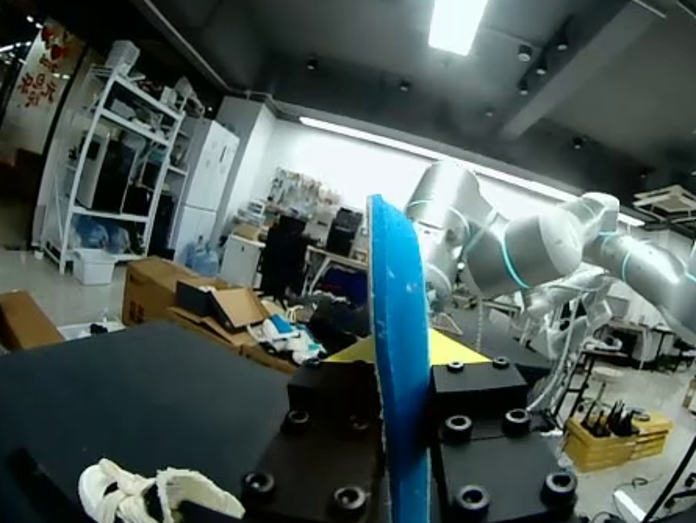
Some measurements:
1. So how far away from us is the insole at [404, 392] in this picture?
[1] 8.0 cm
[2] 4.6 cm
1
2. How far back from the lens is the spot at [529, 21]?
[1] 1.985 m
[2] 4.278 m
1
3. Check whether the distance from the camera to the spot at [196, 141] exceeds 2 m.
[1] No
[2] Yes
2
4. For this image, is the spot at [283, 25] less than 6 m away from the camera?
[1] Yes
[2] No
1
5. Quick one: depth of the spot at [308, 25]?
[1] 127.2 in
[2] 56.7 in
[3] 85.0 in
1
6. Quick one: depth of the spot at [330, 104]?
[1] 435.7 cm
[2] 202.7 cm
1
